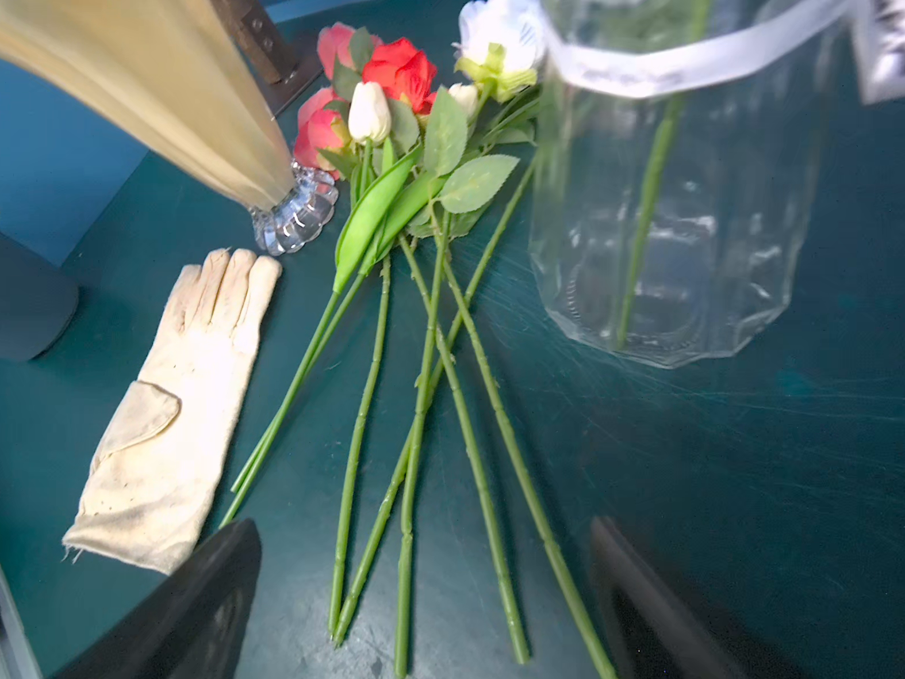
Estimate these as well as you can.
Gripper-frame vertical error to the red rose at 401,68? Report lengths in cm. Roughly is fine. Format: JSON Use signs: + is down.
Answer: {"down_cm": -12}
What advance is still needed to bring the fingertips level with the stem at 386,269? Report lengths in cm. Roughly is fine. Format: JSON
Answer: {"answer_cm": 22}
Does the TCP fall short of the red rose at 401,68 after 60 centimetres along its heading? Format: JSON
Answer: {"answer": false}
